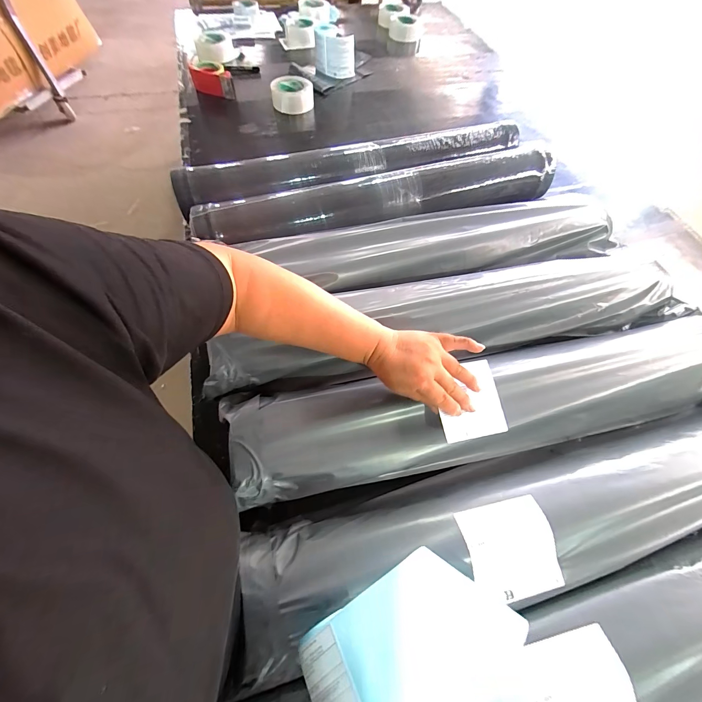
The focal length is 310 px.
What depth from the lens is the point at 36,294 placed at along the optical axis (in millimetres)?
153

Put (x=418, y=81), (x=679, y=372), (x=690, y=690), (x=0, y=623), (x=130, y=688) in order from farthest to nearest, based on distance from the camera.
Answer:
(x=418, y=81) → (x=679, y=372) → (x=690, y=690) → (x=130, y=688) → (x=0, y=623)

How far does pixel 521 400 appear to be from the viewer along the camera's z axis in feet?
1.378

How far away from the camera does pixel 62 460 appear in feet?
0.490

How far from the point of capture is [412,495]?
413mm

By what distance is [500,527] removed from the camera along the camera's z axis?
1.164 ft

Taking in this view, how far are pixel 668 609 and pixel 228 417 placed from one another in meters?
0.541

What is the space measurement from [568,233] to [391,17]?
4.127 ft

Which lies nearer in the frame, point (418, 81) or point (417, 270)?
point (417, 270)

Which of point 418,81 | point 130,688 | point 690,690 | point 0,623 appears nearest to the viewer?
point 0,623

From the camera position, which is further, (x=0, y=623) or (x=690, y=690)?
(x=690, y=690)

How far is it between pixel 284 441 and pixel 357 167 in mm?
598

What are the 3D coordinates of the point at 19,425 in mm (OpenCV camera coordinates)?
(-150, 34, 138)

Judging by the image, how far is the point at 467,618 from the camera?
0.884ft

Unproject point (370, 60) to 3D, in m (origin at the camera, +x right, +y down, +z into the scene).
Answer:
(0.069, -1.048, 1.100)

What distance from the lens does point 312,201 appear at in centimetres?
61.0

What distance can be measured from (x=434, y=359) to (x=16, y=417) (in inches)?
13.46

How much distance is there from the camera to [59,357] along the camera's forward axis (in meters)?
0.155

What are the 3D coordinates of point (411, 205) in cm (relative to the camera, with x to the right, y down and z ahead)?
(12.8, -30.7, 64.5)

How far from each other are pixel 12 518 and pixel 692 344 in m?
0.763

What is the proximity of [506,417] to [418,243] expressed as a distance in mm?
326

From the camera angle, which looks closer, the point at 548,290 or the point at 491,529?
the point at 491,529

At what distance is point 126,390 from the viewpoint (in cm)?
18.7
